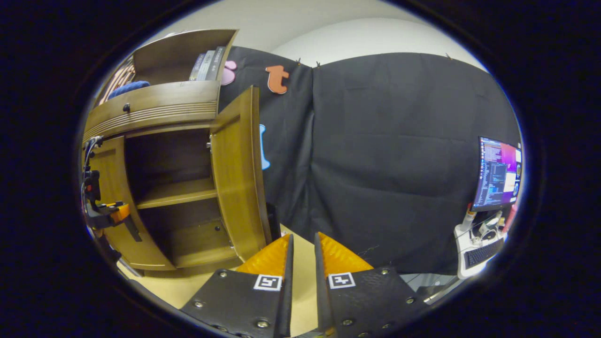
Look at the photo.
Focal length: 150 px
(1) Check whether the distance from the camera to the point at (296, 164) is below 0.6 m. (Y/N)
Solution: N
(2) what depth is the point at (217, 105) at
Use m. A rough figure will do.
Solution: 0.32
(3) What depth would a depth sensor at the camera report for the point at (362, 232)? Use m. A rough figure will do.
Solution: 0.81
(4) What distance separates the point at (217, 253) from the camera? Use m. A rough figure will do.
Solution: 0.40
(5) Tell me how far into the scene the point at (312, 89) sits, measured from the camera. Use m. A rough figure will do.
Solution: 1.02
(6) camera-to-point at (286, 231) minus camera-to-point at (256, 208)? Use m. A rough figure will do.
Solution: 0.52
